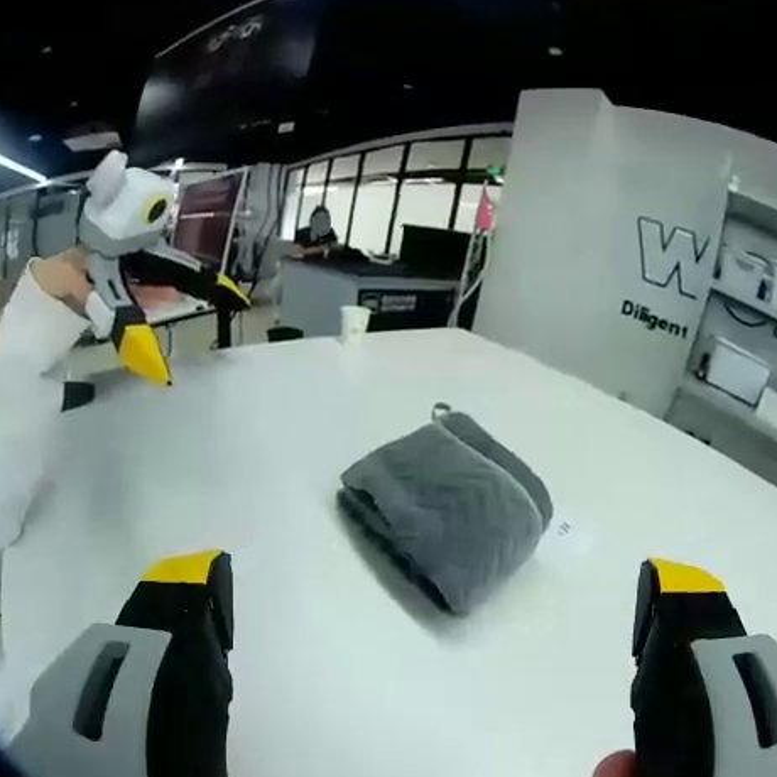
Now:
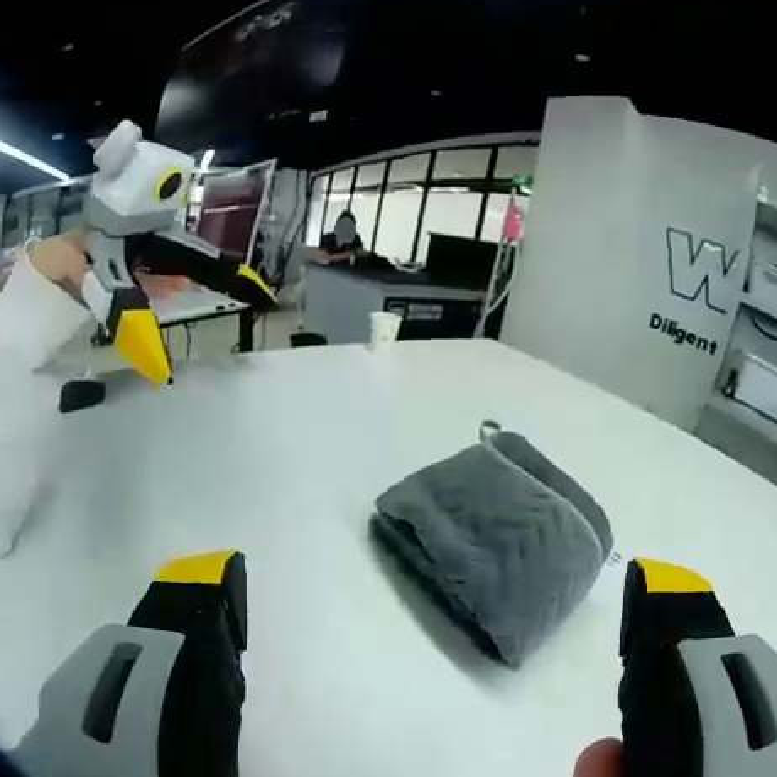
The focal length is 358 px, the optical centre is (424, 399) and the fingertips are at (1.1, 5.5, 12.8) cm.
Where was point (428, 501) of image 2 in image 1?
[385, 473]
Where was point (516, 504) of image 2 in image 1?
[458, 473]
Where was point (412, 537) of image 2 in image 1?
[373, 506]
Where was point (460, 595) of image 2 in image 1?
[412, 553]
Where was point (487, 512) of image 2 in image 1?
[433, 480]
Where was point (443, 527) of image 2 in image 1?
[396, 495]
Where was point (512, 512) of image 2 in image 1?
[455, 480]
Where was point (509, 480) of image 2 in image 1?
[453, 453]
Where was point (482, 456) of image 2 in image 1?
[432, 434]
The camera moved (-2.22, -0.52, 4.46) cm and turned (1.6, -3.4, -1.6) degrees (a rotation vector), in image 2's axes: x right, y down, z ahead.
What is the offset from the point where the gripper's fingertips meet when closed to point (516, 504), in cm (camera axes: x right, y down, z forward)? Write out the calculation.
Match in image 1: (458, 473)
Lens distortion: too large to triangulate
Depth by eye ≈ 24.8 cm
Right of the camera ≈ 6.7 cm
Down from the camera ≈ 7.7 cm
Offset = (right, down, depth) - fingertips = (6.7, 7.7, 24.8) - (1.1, 5.5, 12.8) = (5.6, 2.2, 12.0) cm
Between the fingers? no
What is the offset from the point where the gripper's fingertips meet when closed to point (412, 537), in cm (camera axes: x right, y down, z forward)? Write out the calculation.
Match in image 1: (373, 506)
Lens distortion: too large to triangulate
Depth by eye ≈ 27.0 cm
Right of the camera ≈ -0.9 cm
Down from the camera ≈ 11.1 cm
Offset = (right, down, depth) - fingertips = (-0.9, 11.1, 27.0) - (1.1, 5.5, 12.8) = (-2.0, 5.6, 14.2) cm
Between the fingers? no
